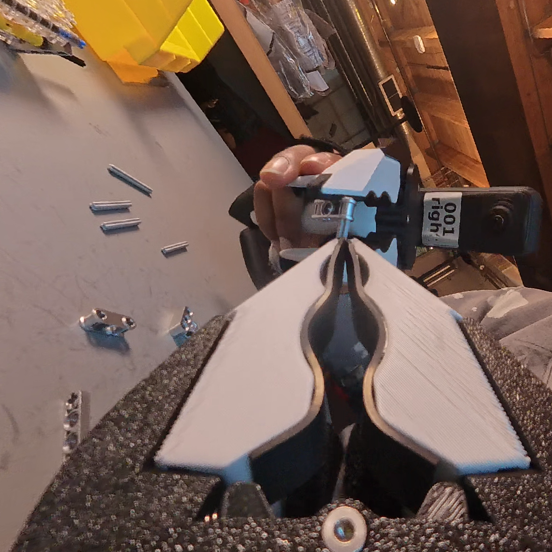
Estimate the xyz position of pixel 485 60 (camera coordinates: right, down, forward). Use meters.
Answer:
(2.056, -2.091, 3.483)

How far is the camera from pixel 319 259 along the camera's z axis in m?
0.119

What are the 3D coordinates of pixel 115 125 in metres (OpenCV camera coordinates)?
(-0.121, -0.121, 0.349)

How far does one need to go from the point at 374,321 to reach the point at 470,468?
0.144 ft

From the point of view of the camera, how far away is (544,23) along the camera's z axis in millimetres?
3232

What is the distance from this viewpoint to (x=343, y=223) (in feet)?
0.509

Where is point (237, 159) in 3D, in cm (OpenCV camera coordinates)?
(-5.5, -20.7, 73.0)

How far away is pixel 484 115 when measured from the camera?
3730 mm

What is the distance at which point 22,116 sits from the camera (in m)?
0.246

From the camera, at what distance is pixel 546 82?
139.73 inches

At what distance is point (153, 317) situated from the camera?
23.8 cm

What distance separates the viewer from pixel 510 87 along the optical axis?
11.704 ft

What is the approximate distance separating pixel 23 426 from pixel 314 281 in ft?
0.354

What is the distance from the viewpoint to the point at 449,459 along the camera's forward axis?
6.0 centimetres
